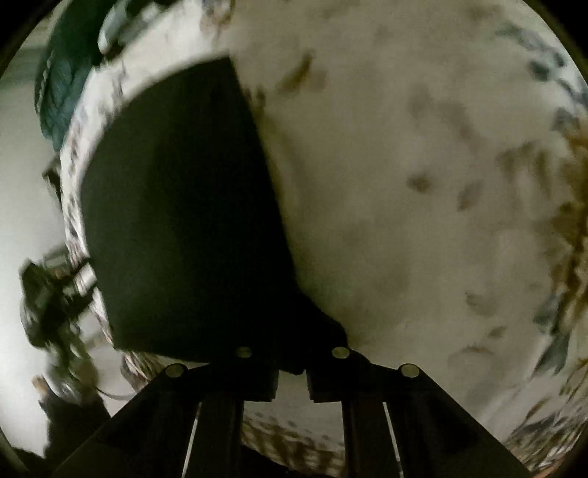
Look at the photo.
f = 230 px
Can you tell how far pixel (398, 325) is from the camera, in mm?
=> around 84 mm
Hey, which is nearer the camera, pixel (151, 279) or the blanket located at (422, 183)?
=> the blanket located at (422, 183)
Based on this photo, what's the distance between the dark garment located at (183, 202) and pixel (164, 188), in mm?
=> around 20 mm
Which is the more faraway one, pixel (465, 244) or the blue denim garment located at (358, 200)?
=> no blue denim garment visible
Give me the range from the camera to pixel (285, 179). Give it in mm.
=> around 94 mm
